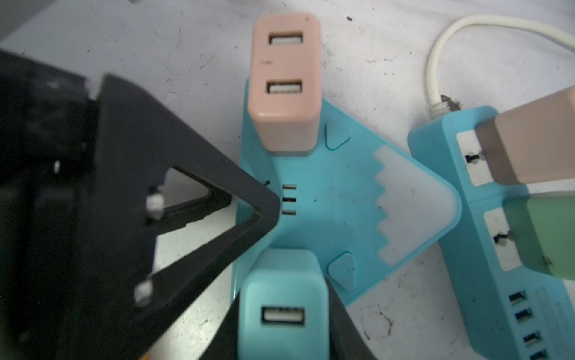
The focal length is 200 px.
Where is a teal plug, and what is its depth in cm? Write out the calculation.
Position in the image: (280, 292)
Edge pixels: (240, 304), (328, 304)
Apparent span = 328 - 240 = 88 px
Real span: about 2.6 cm
Depth = focal length * real span / apparent span = 200 * 2.6 / 88 = 5.9 cm
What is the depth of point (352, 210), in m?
0.104
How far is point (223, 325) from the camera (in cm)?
6.6
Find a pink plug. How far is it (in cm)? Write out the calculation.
Position in the image: (284, 78)
Edge pixels: (249, 83), (320, 83)
Apparent span = 320 - 249 = 71 px
Real span: about 2.5 cm
Depth = focal length * real span / apparent span = 200 * 2.5 / 71 = 7.0 cm
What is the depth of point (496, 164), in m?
0.127
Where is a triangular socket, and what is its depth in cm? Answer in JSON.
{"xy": [326, 202], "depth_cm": 10.5}
